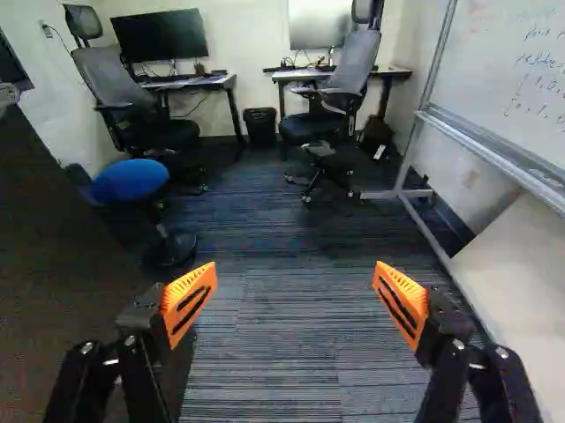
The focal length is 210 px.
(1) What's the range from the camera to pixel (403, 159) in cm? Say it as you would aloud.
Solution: one hundred forty-two centimetres
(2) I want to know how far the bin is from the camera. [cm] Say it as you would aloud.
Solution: two hundred forty-one centimetres
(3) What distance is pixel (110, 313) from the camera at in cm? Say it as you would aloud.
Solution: fifty-four centimetres
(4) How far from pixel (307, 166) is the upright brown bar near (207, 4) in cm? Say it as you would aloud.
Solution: can't see any upright brown bar
